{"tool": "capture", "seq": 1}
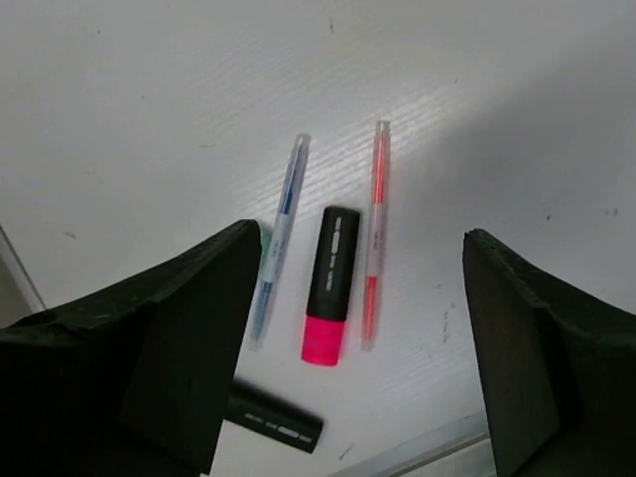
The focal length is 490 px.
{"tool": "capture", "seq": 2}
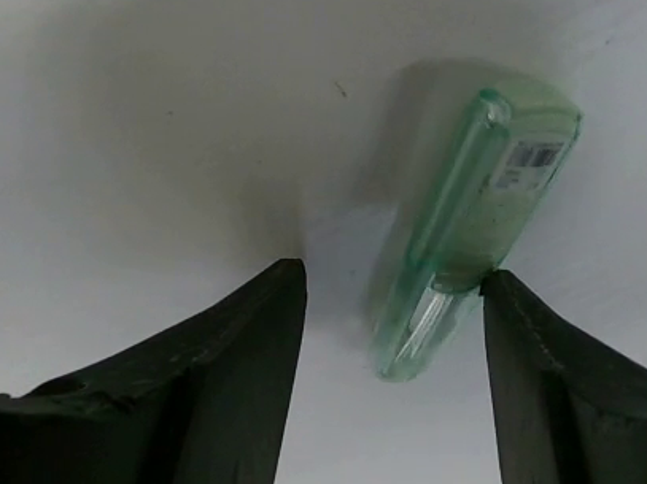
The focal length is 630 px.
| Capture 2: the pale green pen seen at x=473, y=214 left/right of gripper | right |
